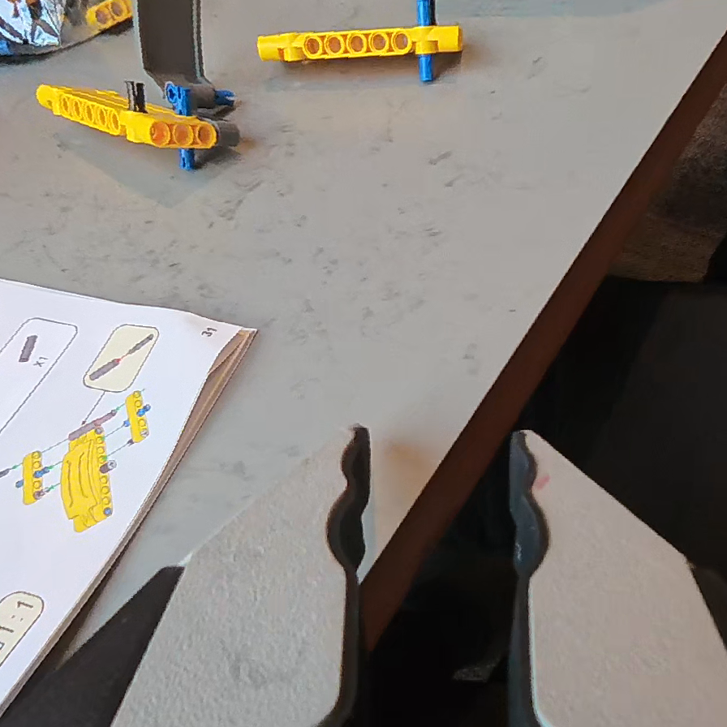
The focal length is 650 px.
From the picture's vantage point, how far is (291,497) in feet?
0.353

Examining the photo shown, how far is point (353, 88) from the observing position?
271 mm

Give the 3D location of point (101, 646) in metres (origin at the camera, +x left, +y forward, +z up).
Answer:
(0.032, 0.080, -0.035)

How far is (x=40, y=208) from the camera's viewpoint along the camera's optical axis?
0.250 meters

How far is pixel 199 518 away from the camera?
156 millimetres

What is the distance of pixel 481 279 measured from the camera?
0.194m

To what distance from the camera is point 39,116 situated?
29.1 centimetres

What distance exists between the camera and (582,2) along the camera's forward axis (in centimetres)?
28.6

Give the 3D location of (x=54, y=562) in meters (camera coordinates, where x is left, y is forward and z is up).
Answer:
(0.069, 0.151, -0.046)

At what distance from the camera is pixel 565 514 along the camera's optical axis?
0.098m

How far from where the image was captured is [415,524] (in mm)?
148

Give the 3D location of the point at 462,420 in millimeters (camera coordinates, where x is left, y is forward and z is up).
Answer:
(-26, 162, -15)
